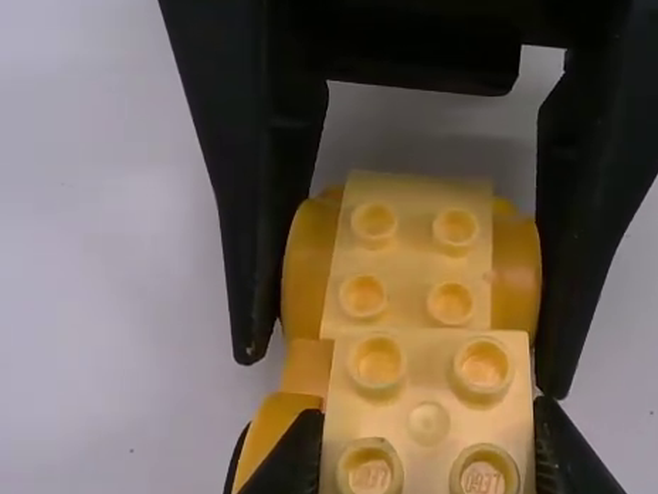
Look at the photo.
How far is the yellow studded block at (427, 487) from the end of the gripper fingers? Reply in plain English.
Measured at the fingertips, my distance to the yellow studded block at (427, 487) is 1.5 cm.
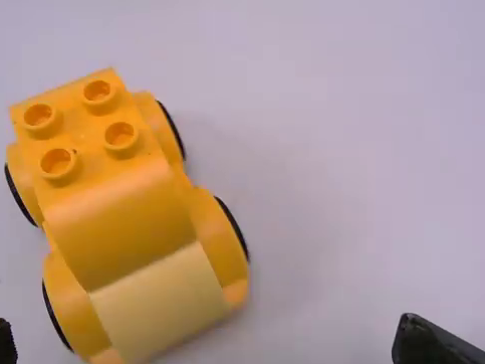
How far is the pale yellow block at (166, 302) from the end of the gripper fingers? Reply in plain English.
Measured at the fingertips, my distance to the pale yellow block at (166, 302) is 1.4 cm.
